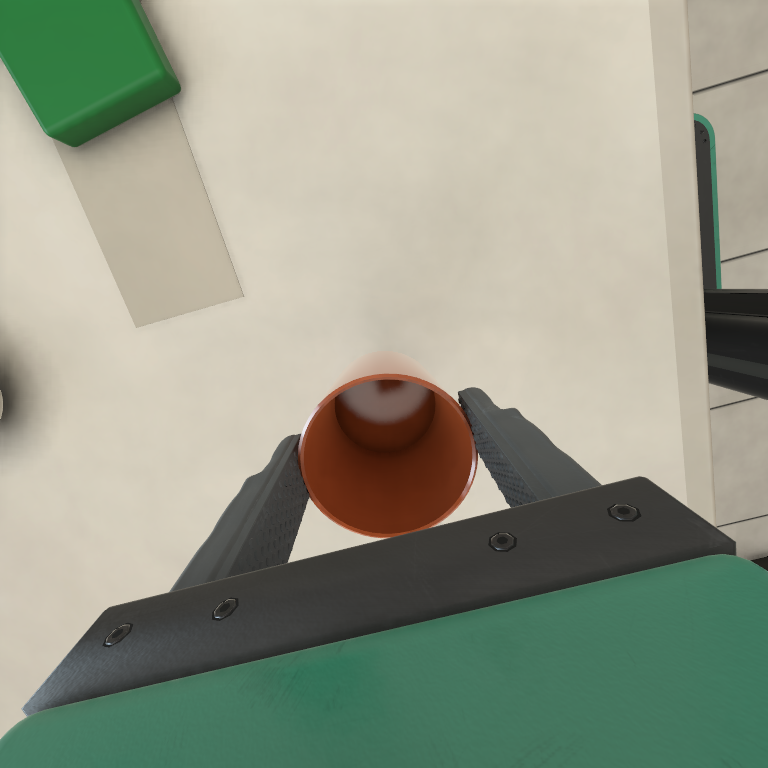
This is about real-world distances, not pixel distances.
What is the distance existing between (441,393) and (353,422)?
0.323ft

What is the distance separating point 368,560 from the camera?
0.068 m

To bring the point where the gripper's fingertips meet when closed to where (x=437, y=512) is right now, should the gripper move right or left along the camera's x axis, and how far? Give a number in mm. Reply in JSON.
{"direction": "right", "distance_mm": 25}

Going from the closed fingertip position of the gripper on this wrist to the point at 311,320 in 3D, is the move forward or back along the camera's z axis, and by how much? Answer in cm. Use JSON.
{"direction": "forward", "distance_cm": 14.1}

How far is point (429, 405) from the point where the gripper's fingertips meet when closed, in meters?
0.063

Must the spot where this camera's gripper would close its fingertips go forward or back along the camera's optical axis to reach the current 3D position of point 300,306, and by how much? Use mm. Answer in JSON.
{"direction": "forward", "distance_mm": 138}

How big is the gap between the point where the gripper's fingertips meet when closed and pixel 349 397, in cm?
6.0

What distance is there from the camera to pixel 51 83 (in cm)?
25.5

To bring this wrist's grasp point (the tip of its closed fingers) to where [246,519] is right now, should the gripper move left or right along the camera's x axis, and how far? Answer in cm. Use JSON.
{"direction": "left", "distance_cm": 4.4}

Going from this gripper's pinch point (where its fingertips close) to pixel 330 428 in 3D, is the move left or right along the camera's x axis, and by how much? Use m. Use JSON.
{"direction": "left", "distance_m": 0.033}

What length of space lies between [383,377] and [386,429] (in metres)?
0.095

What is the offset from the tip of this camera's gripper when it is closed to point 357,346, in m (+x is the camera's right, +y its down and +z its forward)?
(-0.024, -0.058, 0.147)

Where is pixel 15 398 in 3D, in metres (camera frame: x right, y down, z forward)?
(-0.338, 0.013, 0.340)

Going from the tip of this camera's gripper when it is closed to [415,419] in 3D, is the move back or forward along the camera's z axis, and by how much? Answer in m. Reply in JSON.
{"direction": "forward", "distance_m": 0.058}

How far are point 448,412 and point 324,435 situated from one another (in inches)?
2.74

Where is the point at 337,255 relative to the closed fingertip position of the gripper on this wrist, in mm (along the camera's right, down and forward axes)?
(-40, -133, 128)

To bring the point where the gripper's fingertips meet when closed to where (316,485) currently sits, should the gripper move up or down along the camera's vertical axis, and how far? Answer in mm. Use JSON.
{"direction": "down", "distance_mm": 23}

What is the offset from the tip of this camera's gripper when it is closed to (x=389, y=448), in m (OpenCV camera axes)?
(0.003, 0.018, 0.063)

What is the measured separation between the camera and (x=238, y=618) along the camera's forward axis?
63 mm

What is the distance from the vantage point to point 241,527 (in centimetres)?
11.2
